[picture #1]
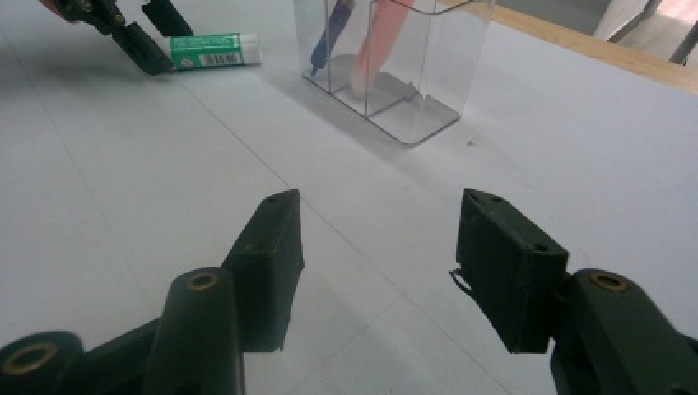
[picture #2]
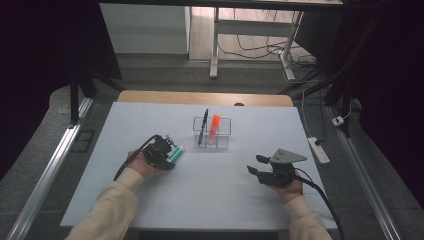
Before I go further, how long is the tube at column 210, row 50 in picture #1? 7.2 cm.
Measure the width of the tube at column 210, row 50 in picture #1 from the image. 2.6 cm.
